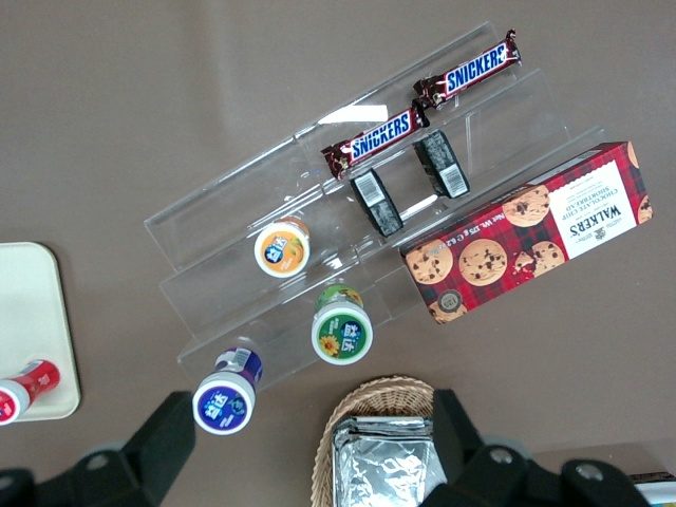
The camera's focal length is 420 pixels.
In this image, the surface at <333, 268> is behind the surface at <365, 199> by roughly 12.8 centimetres.
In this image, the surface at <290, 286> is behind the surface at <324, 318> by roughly 17.0 centimetres.
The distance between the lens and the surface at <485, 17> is 53.9 centimetres.
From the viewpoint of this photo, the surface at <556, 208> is 39.8 centimetres away.
